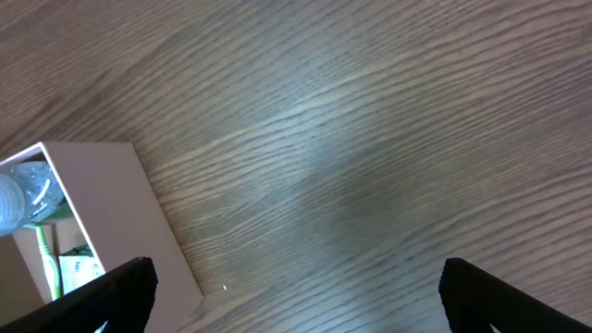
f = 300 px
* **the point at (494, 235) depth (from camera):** 28.5 cm
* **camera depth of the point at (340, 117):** 29.5 cm
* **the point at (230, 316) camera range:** 32.1 cm
